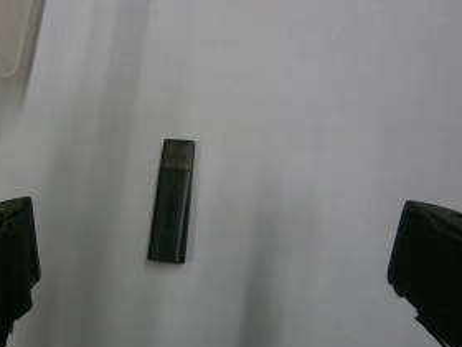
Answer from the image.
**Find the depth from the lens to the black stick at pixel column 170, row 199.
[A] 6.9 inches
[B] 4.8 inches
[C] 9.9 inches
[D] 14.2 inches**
A

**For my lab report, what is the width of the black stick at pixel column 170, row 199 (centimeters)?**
1.7 centimeters.

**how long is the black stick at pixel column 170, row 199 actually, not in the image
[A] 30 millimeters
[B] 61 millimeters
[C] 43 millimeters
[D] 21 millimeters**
B

